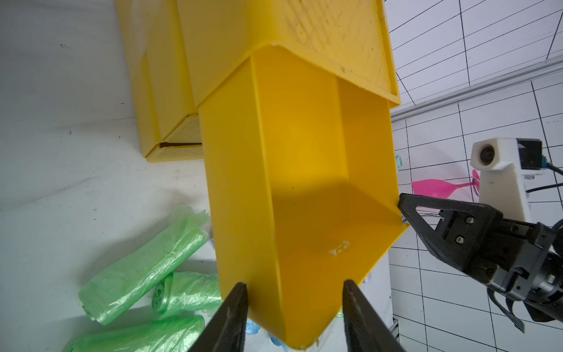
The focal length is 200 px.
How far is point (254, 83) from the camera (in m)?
0.079
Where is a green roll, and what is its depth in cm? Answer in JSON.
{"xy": [126, 280], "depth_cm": 17.5}
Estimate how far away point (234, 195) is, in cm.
9.6
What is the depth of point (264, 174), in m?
0.078
